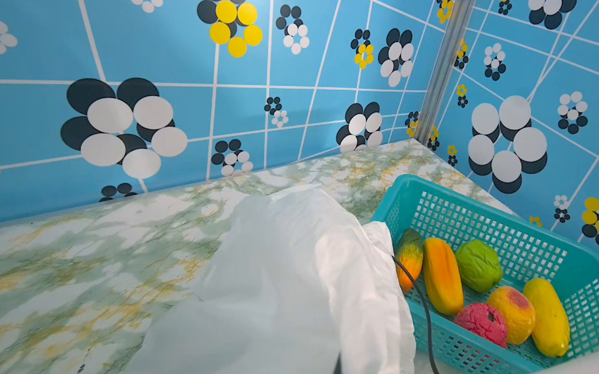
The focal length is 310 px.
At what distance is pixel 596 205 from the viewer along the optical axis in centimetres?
54.5

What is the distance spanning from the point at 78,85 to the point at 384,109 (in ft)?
2.012

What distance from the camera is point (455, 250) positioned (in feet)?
1.728

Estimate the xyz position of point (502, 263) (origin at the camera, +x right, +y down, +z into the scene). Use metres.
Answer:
(0.353, 0.125, 0.492)

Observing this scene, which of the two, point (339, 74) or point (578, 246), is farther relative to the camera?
point (339, 74)

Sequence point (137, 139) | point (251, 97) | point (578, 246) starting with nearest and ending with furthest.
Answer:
1. point (578, 246)
2. point (137, 139)
3. point (251, 97)

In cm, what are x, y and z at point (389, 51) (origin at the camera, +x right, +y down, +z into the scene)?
(21.7, -30.3, 70.4)

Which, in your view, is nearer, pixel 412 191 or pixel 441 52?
pixel 412 191

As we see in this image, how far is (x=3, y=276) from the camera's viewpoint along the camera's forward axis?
466mm

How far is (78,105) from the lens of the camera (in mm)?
516

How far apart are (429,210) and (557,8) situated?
483 mm

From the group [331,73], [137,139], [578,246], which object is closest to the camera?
[578,246]

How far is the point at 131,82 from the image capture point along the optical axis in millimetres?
526

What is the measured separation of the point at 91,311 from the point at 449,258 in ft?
1.579

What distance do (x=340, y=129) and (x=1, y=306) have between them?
0.607 m

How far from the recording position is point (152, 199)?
591 millimetres

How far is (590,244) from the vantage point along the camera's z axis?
0.568 m

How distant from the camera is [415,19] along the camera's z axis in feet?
2.244

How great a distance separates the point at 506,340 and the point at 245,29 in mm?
594

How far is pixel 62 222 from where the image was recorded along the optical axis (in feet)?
1.762

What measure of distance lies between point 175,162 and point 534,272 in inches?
26.03

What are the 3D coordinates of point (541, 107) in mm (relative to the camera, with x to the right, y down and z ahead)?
(539, -164, 600)

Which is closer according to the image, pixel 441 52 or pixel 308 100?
pixel 308 100
